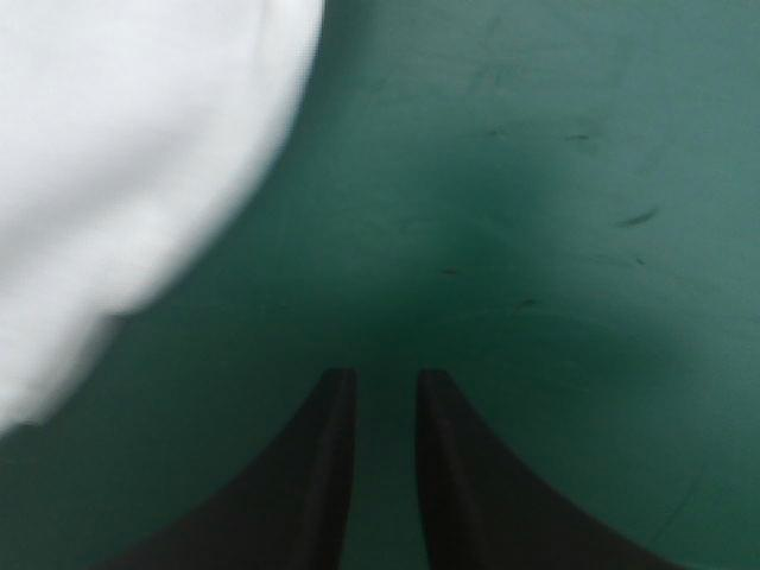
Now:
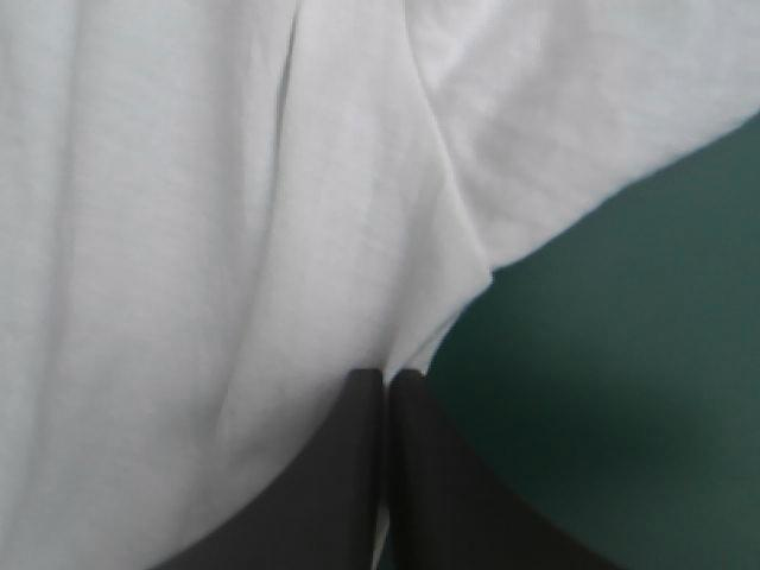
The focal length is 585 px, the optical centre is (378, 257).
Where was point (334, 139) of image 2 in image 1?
out of view
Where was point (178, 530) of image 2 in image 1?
out of view
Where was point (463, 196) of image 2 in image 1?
out of view
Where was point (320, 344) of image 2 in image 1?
out of view
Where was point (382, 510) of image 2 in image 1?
on the gripper
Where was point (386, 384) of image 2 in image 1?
on the gripper
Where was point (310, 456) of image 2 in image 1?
on the gripper
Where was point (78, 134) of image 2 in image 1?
out of view
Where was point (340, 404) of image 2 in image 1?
on the gripper
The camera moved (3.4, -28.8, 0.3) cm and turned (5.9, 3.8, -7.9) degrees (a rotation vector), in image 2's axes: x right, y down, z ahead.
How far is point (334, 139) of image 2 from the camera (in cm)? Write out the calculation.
Same point in image 1: out of view, so can't triangulate
Depth by eye: about 11.8 cm
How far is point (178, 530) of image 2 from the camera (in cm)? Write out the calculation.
Same point in image 1: out of view, so can't triangulate
Depth by eye: about 13.3 cm
